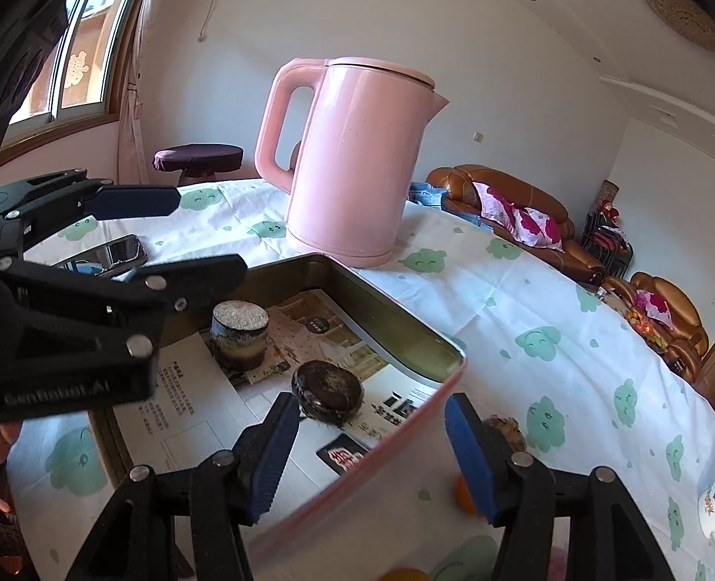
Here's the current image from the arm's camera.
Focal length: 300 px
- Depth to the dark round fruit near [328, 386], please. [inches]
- roughly 6.2 in
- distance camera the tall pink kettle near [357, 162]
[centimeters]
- roughly 28.7 cm
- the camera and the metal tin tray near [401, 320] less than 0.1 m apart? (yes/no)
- no
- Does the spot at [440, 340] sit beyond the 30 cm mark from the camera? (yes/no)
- no
